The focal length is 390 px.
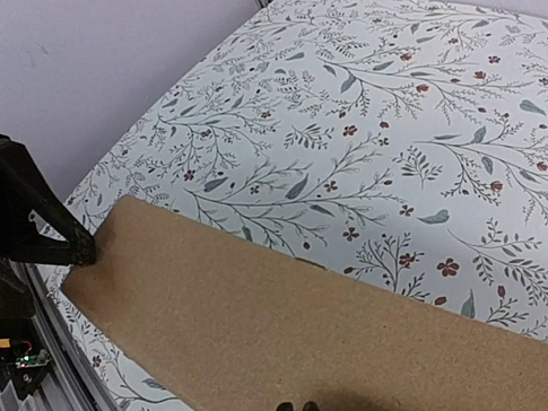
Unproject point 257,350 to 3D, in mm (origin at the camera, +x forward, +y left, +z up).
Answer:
(112, 5, -44)

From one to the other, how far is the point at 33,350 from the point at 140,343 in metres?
0.386

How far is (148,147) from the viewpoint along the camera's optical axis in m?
0.573

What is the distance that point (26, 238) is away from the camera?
0.184 metres

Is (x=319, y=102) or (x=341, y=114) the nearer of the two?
(x=341, y=114)

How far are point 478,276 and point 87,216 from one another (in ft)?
1.688

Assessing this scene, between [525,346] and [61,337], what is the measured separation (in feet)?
1.569

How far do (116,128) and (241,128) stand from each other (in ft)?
1.011

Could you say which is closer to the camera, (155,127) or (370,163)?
(370,163)

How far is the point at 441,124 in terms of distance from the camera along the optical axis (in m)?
0.375

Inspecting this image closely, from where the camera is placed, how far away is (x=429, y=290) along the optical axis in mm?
281

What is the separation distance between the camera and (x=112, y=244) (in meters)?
0.171

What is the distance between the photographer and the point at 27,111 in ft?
1.770

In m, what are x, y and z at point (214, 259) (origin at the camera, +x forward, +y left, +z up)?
(0.141, 0.022, -0.020)

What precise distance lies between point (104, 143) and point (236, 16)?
0.394m

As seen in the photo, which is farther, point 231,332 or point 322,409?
point 231,332

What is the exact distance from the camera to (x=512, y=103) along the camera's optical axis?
35.4 cm

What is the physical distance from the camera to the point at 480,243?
0.933ft

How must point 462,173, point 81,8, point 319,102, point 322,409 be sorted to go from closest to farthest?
point 322,409 → point 462,173 → point 319,102 → point 81,8

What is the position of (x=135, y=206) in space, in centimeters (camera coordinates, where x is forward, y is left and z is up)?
(18.0, 6.8, 0.0)

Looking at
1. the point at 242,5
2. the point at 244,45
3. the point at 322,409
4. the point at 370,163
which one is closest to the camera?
the point at 322,409

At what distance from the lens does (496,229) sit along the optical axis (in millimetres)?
285

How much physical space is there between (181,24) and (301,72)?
1.059 feet
